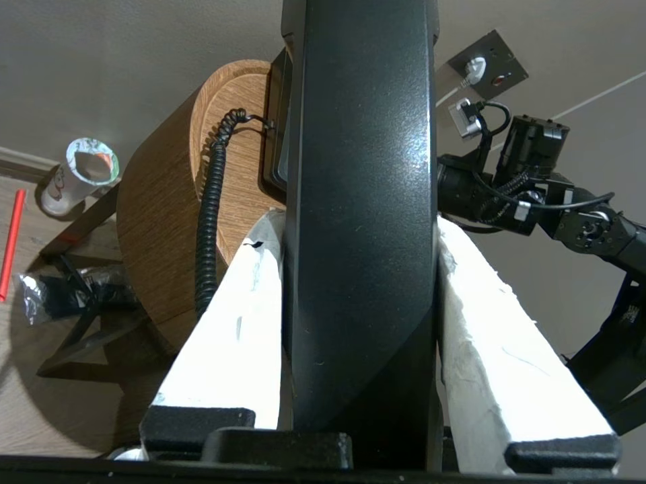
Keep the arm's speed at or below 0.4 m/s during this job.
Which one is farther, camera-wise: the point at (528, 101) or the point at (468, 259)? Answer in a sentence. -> Of the two, the point at (528, 101) and the point at (468, 259), the farther is the point at (528, 101).
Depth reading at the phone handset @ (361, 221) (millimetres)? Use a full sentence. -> The distance between the camera and the phone handset @ (361, 221) comes out to 96 mm.
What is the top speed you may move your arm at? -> I may move my arm at up to 0.4 m/s.
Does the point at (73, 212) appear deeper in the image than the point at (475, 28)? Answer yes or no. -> yes
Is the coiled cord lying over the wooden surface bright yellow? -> No, the coiled cord is black.
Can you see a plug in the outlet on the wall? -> Yes, a white plug is in the wall outlet.
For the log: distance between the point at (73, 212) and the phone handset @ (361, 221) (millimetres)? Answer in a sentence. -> As the crow flies, the point at (73, 212) to the phone handset @ (361, 221) is 997 mm.
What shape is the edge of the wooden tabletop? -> Rounded, curved
